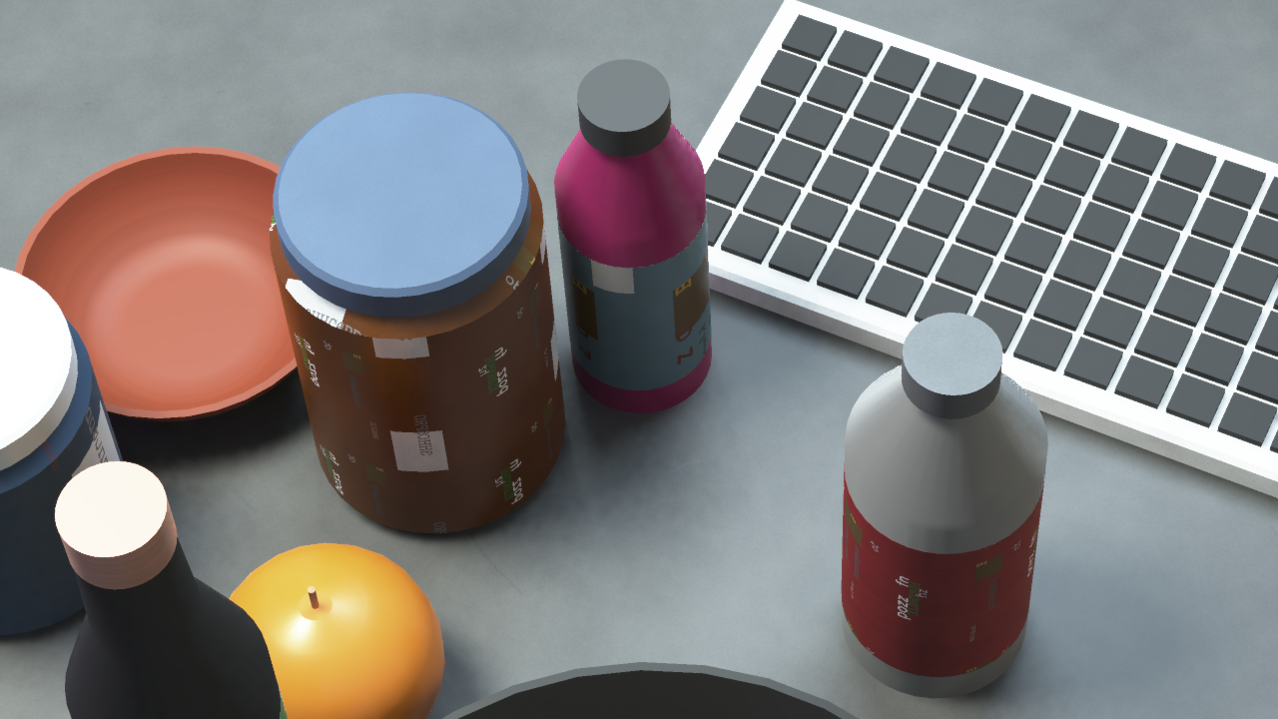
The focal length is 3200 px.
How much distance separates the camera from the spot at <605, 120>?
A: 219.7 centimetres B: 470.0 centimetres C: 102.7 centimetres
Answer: C
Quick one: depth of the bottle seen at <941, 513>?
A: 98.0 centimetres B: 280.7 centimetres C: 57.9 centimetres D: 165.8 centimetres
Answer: A
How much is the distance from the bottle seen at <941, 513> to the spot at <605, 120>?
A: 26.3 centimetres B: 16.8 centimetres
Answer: B
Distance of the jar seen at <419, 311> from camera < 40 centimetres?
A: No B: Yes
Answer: A
